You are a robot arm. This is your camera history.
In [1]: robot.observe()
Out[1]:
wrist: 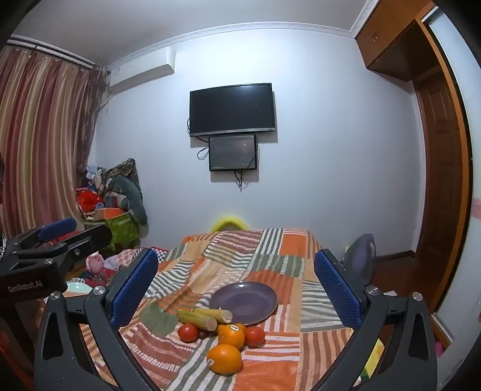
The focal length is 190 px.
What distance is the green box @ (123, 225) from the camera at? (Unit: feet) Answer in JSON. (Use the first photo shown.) {"value_ft": 5.0}
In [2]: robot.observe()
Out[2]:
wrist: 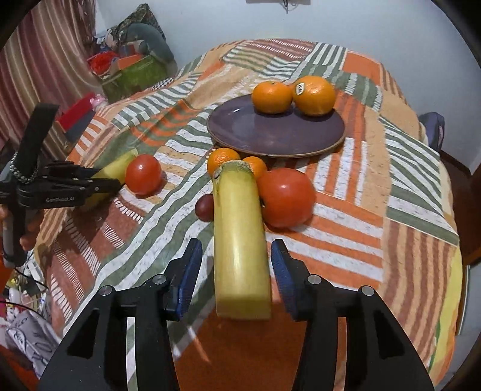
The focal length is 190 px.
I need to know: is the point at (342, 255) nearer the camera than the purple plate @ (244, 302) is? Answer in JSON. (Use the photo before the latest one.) {"value": false}
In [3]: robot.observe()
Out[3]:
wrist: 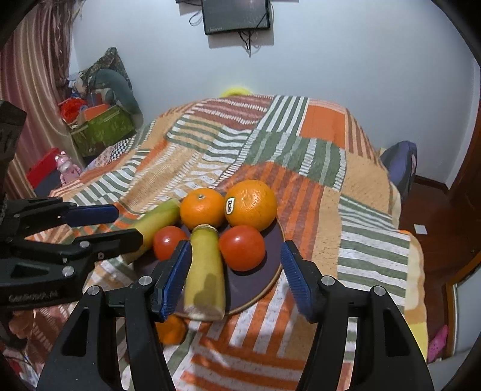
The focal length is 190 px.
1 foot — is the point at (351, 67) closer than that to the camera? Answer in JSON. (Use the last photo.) {"value": false}
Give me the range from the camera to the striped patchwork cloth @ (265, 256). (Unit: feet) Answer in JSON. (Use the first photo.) {"value_ft": 2.4}
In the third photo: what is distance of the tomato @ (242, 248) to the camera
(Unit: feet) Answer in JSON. {"value_ft": 0.6}
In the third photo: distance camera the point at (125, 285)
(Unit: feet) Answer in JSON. {"value_ft": 0.6}
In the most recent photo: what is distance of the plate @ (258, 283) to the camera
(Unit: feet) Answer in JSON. {"value_ft": 0.6}
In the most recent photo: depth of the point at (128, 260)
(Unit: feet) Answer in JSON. {"value_ft": 0.6}
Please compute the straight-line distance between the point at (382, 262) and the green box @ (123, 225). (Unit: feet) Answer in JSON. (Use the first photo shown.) {"value_ft": 8.8}
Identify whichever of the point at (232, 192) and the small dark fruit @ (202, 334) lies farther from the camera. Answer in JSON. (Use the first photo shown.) {"value": "point at (232, 192)"}
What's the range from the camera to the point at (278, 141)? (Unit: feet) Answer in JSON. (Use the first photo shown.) {"value_ft": 4.8}
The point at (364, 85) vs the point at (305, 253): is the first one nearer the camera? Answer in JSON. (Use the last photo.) {"value": false}
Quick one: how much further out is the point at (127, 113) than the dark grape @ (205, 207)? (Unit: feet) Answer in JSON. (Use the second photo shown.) {"value_ft": 0.6}
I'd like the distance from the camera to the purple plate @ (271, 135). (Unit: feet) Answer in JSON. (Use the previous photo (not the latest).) {"value_ft": 0.7}
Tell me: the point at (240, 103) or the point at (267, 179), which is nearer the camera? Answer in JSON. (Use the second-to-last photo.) {"value": "point at (267, 179)"}
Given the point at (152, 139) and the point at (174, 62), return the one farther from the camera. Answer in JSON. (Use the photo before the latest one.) {"value": "point at (174, 62)"}
